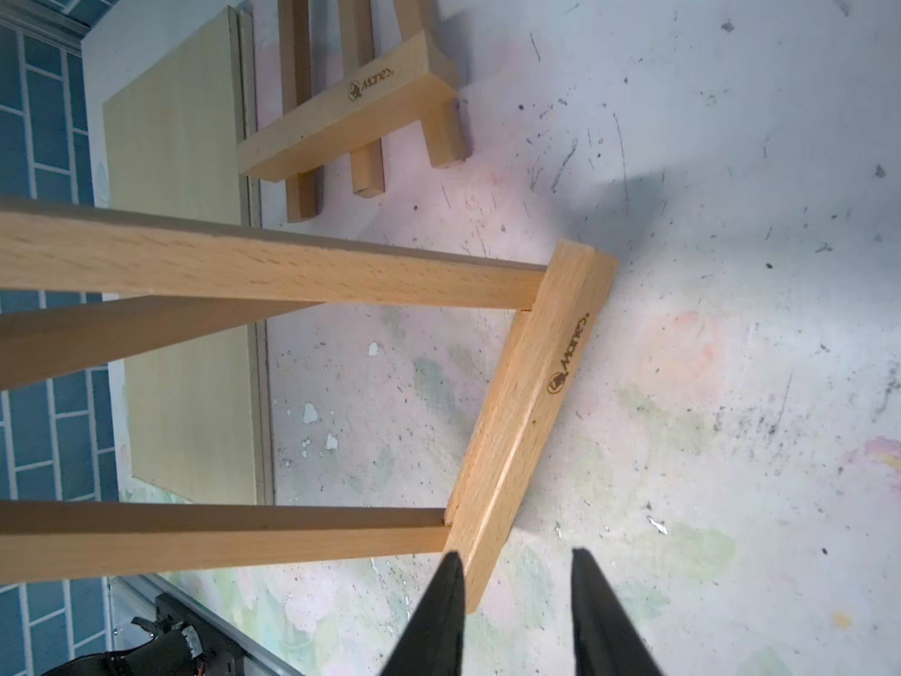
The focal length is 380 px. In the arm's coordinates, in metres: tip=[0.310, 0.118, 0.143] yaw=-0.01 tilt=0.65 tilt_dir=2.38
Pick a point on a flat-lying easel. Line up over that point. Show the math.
Flat-lying easel: at (218, 275)
Where the gripper would land: (625, 440)
Error right in the image ~ -0.092 m
Error up in the image ~ 0.070 m
Image right, in the arm's axes = (cos(yaw), sin(yaw)) = (cos(-0.01), sin(-0.01)) = (1.000, -0.010)
Image up, in the arm's axes = (-sin(yaw), cos(yaw)) = (0.010, 1.000)
Move = error right * image right + error up * image up = -0.092 * (1.000, -0.010) + 0.070 * (0.010, 1.000) = (-0.091, 0.071) m
Target = tip + move = (0.310, 0.118) + (-0.091, 0.071) = (0.219, 0.189) m
Distance to move = sqrt((-0.091)**2 + 0.071**2) = 0.115 m
Lined up before moving (within 0.02 m)? 0.115 >= 0.02, so no
